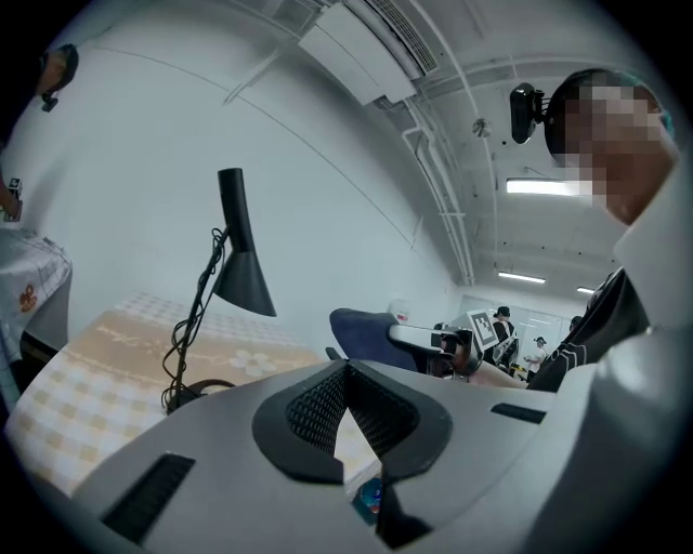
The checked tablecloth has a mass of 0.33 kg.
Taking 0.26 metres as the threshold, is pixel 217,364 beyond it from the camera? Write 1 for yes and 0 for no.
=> 1
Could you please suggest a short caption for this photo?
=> Gripper beside a table with a desk lamp
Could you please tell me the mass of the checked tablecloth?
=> 0.33 kg
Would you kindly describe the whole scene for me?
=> A wide, fisheye view looks past grey and black gripper jaws towards a table with a yellow and white checked cloth and a black desk lamp. A person with a blurred face is close by on the right, and other people can be seen further back. The room has pale walls, with pipes and bright lights overhead.
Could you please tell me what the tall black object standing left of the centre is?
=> It is a black desk lamp with a cone-shaped shade.
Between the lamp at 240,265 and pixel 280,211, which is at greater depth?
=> pixel 280,211
